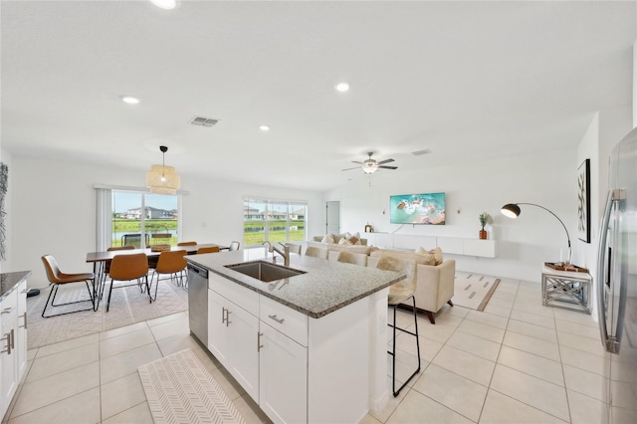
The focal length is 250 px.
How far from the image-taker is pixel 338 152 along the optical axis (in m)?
4.66

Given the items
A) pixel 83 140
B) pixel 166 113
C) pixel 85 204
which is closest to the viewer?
pixel 166 113

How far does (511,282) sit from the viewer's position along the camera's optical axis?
481 cm

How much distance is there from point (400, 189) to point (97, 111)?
629cm

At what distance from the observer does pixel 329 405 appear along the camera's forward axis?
4.54 ft

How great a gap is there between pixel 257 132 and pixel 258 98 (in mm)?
1054

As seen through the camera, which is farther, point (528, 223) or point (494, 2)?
point (528, 223)

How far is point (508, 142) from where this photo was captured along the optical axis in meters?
4.14

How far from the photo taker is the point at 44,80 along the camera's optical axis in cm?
205

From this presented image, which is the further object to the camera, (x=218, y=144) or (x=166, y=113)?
(x=218, y=144)

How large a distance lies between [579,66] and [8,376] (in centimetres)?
483

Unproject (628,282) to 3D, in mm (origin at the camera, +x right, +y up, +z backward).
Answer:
(1145, -259, -905)

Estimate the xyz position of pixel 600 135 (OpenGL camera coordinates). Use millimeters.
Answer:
(3351, 904, -2912)

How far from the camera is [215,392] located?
6.12ft

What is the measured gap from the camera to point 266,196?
7.90 m

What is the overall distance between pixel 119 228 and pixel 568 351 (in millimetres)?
7376

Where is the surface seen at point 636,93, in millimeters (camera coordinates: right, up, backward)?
(2492, 932, -1922)

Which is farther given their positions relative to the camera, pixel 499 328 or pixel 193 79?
pixel 499 328

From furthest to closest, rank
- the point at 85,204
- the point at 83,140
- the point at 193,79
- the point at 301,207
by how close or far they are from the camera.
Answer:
the point at 301,207, the point at 85,204, the point at 83,140, the point at 193,79

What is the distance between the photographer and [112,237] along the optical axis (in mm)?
5168

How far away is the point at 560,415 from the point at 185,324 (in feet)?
11.6

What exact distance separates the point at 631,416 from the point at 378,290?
1.04 metres

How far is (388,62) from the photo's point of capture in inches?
77.5
